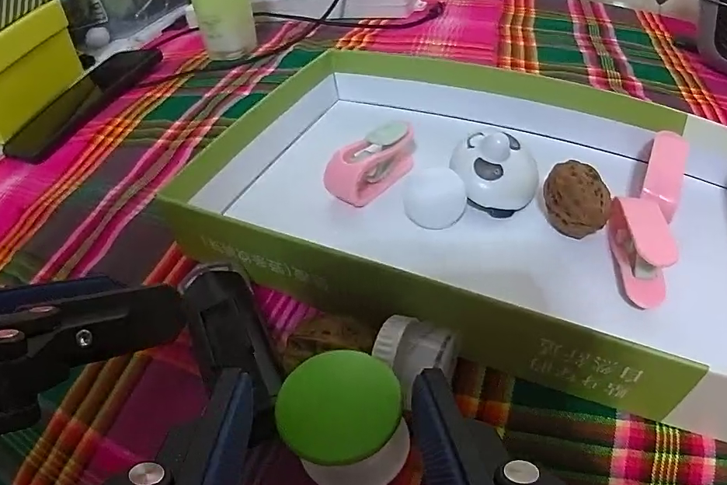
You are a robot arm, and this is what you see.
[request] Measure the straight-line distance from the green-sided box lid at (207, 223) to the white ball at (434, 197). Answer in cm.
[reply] The white ball at (434, 197) lies at a distance from the green-sided box lid at (207, 223) of about 8.9 centimetres.
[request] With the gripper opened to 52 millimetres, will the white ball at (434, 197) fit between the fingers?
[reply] yep
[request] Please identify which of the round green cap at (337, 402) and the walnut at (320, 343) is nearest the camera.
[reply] The nearer to the camera, of the round green cap at (337, 402) and the walnut at (320, 343), is the round green cap.
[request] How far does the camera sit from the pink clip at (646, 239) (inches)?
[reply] Looking through the camera, the pink clip at (646, 239) is about 5.6 inches away.
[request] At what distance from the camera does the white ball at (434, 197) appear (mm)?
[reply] The white ball at (434, 197) is at a depth of 185 millimetres.
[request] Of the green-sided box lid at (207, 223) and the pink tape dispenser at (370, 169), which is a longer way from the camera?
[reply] From the camera's viewpoint, the farther of the green-sided box lid at (207, 223) and the pink tape dispenser at (370, 169) is the pink tape dispenser.
